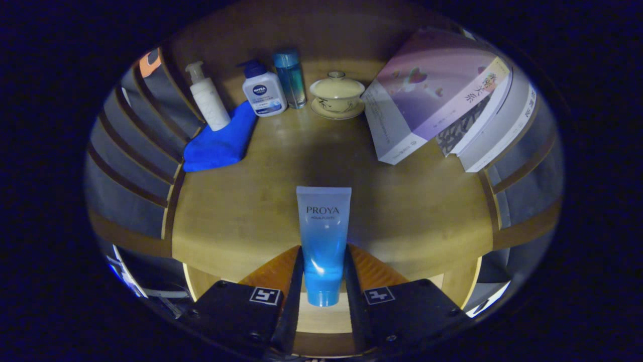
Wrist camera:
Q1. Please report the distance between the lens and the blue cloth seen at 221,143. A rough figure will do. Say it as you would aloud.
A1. seven inches

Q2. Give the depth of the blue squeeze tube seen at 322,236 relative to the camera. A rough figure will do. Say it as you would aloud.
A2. five inches

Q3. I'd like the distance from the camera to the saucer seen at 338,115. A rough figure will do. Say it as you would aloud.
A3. eight inches

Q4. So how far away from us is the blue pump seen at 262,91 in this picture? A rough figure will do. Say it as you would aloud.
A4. seven inches

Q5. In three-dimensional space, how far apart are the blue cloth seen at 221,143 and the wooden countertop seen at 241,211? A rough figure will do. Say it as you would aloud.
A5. five inches

